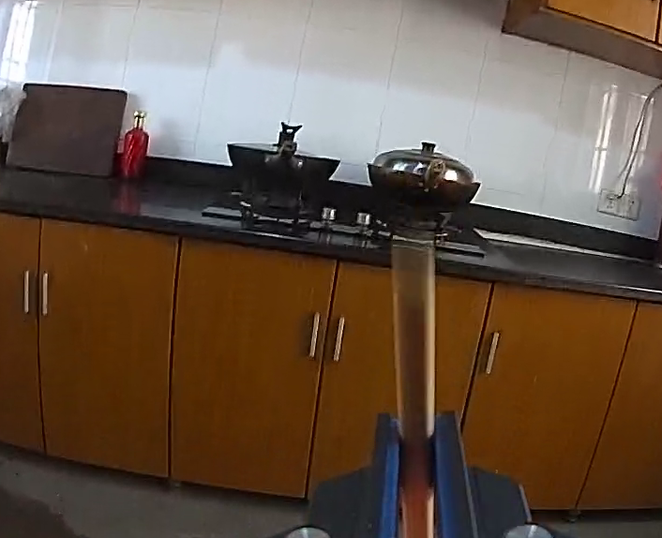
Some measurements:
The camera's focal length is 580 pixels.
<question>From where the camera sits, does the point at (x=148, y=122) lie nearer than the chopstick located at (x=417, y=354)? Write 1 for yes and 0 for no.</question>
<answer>0</answer>
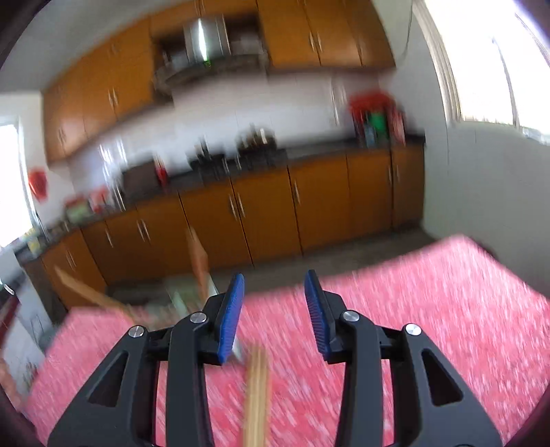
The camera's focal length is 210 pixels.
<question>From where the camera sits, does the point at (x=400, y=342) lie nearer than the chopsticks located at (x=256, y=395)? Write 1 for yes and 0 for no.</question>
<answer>1</answer>
